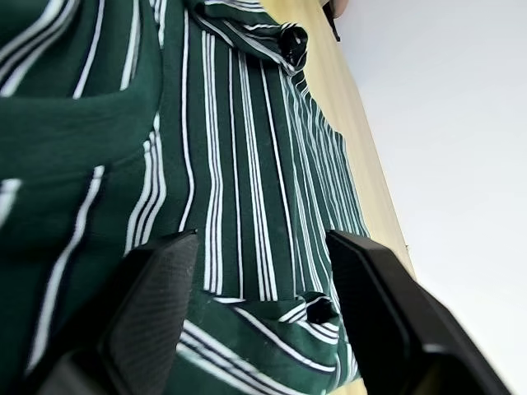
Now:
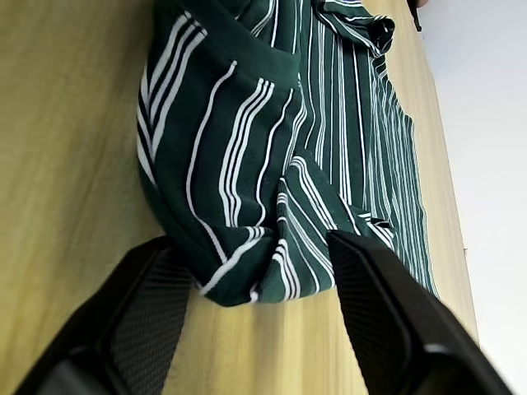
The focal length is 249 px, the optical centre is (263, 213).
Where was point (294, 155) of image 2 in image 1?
hidden
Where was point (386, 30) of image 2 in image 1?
[299, 41]
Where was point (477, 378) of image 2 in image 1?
on the gripper
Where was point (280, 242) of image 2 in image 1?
out of view
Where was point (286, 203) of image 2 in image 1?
out of view
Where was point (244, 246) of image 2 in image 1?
out of view
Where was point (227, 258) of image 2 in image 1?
out of view
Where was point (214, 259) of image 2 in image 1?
out of view
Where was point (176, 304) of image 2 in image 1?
on the gripper
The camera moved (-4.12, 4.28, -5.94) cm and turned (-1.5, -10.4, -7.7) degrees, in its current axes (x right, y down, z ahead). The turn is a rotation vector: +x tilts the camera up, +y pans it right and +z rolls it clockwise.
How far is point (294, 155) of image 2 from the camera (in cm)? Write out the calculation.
Match in image 1: hidden, so can't triangulate
Estimated depth: about 14.5 cm
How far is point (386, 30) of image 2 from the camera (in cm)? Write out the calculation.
Match in image 1: (299, 41)
Lens distortion: small
Without the rotation = (299, 41) rotated by (1.5, 10.4, 7.7) degrees = (373, 32)
Parallax in x = 373 - 386 = -13 px
Pixels from centre = 373 - 263 = 110 px
Depth = (focal length * move right - pixels from centre * move ahead) / parallax = (249 * (-4.12) - 110 * (-5.94)) / (-13) = (-1025.88 - (-653.4)) / (-13) = -372.48 / (-13) = 28.7 cm
